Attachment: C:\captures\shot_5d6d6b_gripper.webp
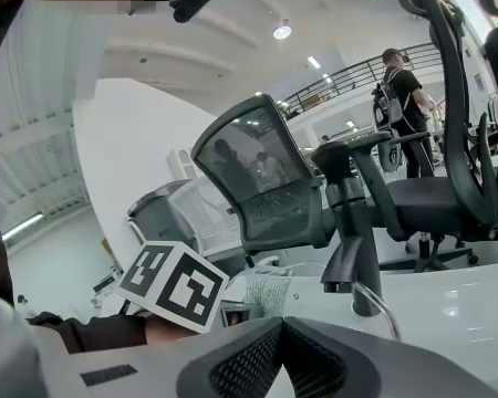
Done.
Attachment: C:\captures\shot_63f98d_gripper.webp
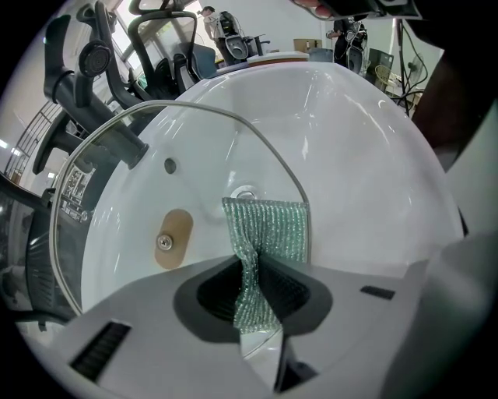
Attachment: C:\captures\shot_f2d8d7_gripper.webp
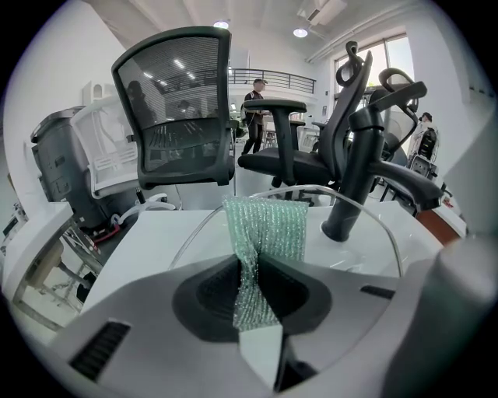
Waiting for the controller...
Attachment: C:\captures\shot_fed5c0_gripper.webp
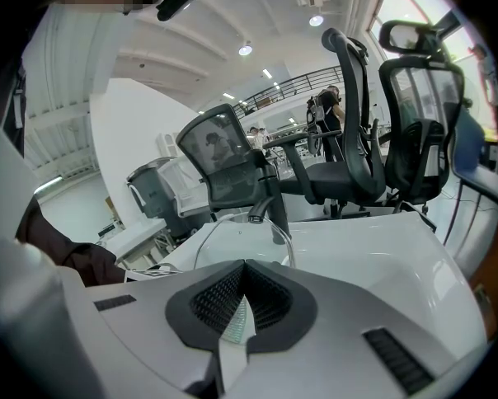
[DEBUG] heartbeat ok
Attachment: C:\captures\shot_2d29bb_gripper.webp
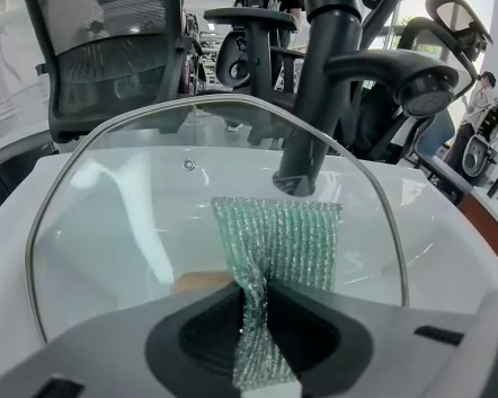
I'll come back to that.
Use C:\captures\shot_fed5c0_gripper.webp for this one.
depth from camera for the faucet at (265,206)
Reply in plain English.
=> The camera depth at the faucet at (265,206) is 20.9cm.
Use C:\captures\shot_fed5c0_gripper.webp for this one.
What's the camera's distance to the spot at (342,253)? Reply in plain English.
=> From the lens, the spot at (342,253) is about 19.5cm away.
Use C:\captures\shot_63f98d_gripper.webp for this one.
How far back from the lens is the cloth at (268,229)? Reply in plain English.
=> The z-distance from the camera to the cloth at (268,229) is 11.1cm.
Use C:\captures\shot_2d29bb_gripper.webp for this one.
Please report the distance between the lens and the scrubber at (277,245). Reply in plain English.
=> The camera depth at the scrubber at (277,245) is 10.9cm.
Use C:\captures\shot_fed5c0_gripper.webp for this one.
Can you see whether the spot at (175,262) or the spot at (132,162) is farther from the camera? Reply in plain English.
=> Checking the spot at (175,262) against the spot at (132,162), the farther from the camera turns out to be the spot at (132,162).
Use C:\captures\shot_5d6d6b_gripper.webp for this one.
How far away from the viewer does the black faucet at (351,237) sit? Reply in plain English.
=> The depth of the black faucet at (351,237) is 14.7cm.
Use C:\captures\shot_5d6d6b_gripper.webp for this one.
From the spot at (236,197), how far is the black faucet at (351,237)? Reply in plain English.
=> The direct distance between the spot at (236,197) and the black faucet at (351,237) works out to 73.7cm.
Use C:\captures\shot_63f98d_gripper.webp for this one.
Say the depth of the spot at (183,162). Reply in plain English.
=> The spot at (183,162) lies at roughly 15.1cm from the camera.
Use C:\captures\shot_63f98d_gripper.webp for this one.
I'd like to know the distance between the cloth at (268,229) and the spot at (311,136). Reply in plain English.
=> The distance separating the cloth at (268,229) and the spot at (311,136) is roughly 21.1cm.
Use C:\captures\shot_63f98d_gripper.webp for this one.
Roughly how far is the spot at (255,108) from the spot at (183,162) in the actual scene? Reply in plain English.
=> The 3D distance between the spot at (255,108) and the spot at (183,162) comes to 21.4cm.
